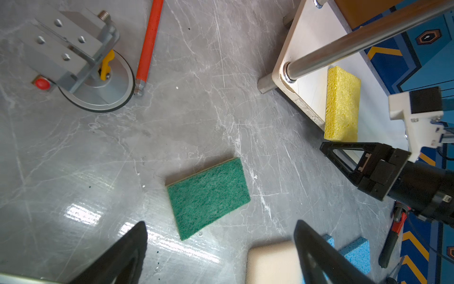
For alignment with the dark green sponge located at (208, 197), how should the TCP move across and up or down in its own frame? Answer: Left 1.8 cm, down 7.7 cm.
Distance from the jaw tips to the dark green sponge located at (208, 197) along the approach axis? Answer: 10.0 cm.
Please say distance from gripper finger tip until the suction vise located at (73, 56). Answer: 14.9 cm.
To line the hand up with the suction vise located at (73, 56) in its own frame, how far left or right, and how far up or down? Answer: Left 10.4 cm, up 8.6 cm.
